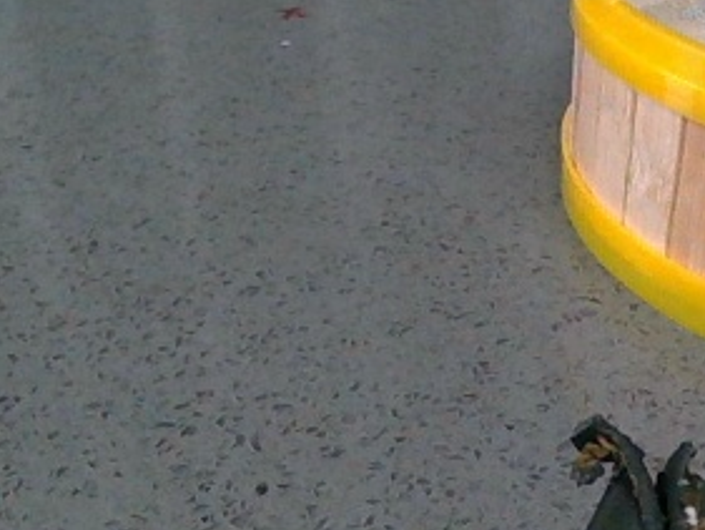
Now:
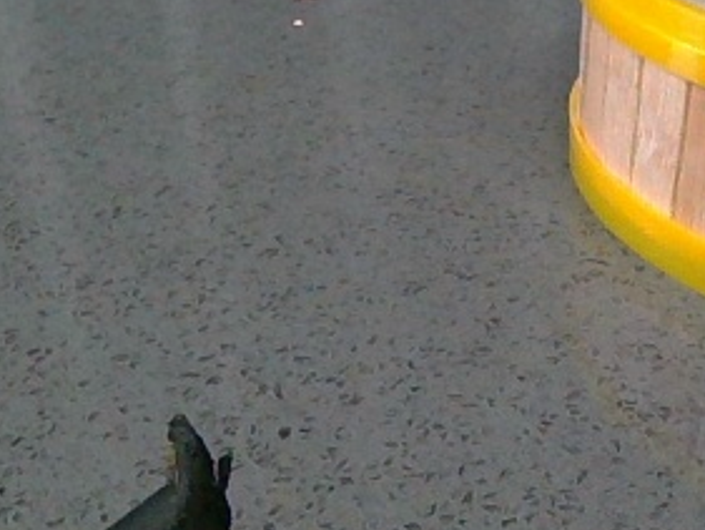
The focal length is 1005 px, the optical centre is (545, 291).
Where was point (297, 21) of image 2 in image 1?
[284, 41]
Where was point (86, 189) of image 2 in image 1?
[62, 222]
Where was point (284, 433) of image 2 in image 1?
[262, 489]
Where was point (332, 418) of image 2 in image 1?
[312, 472]
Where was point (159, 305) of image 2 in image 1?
[134, 348]
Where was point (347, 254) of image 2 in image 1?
[330, 292]
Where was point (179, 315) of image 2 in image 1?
[154, 359]
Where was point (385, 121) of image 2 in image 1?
[372, 148]
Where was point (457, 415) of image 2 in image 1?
[443, 469]
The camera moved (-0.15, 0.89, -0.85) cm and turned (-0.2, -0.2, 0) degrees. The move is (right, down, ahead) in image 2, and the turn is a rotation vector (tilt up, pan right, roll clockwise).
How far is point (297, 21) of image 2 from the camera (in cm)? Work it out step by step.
Same point in image 1: (284, 41)
Lens distortion: small
With the camera's turn undone = (284, 41) rotated by (0.2, 0.2, 0) degrees = (288, 37)
Parallax in y = 37 - 21 = 16 px
Pixels from centre = 37 - 291 = -254 px
Depth = (focal length × move down - pixels from centre × move ahead) / parallax = (1005 × 0.89 - (-254) × (-0.85)) / 16 = (894.45 - 215.9) / 16 = 678.55 / 16 = 42.4 cm
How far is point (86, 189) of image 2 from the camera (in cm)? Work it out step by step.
Same point in image 1: (62, 222)
Lens distortion: small
With the camera's turn undone = (62, 222) rotated by (0.2, 0.2, 0) degrees = (66, 219)
Parallax in y = 219 - 189 = 30 px
Pixels from centre = 219 - 291 = -72 px
Depth = (focal length × move down - pixels from centre × move ahead) / parallax = (1005 × 0.89 - (-72) × (-0.85)) / 30 = (894.45 - 61.2) / 30 = 833.25 / 30 = 27.8 cm
